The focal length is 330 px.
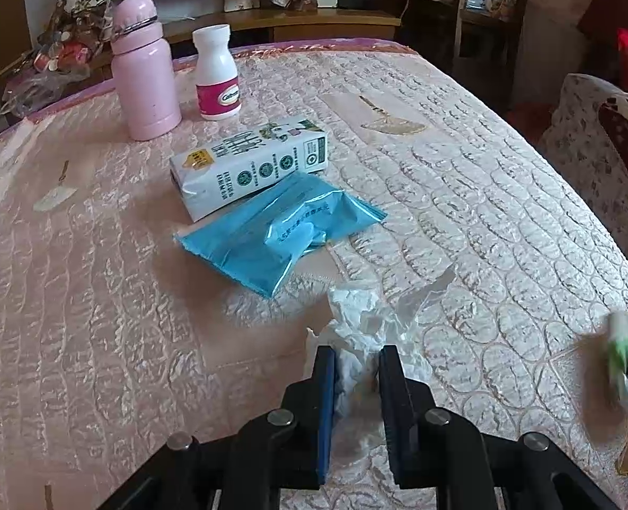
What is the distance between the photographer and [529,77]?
112.6 centimetres

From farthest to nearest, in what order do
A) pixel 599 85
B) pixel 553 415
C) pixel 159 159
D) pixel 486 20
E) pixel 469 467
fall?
pixel 486 20 → pixel 599 85 → pixel 159 159 → pixel 553 415 → pixel 469 467

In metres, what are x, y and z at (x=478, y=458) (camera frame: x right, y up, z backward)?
(0.034, -0.043, -0.053)

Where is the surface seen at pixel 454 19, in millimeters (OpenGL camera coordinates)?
(533, 976, -977)

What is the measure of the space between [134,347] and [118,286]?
0.052 m

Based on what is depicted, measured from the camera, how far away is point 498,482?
0.053 metres

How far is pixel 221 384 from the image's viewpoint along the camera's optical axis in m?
0.159

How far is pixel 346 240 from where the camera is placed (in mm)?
222

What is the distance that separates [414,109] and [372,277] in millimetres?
268

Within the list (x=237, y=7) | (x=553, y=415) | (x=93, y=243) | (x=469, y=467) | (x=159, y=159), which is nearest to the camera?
(x=469, y=467)

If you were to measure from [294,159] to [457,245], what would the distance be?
137 mm

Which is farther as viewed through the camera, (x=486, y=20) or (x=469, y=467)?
(x=486, y=20)

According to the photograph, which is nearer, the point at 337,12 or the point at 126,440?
the point at 126,440

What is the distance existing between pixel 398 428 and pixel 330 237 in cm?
15.6

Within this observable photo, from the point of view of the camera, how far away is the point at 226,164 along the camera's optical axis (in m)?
0.217

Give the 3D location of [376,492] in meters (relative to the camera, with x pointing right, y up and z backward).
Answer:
(0.026, -0.112, -0.122)

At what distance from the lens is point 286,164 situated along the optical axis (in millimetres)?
241

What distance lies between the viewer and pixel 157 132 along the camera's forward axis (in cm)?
32.0

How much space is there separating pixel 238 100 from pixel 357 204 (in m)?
0.224

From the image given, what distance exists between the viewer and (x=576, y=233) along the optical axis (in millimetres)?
230

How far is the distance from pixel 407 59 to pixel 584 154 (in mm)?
596

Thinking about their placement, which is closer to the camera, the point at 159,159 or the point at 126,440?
the point at 126,440

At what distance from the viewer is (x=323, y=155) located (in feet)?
0.837
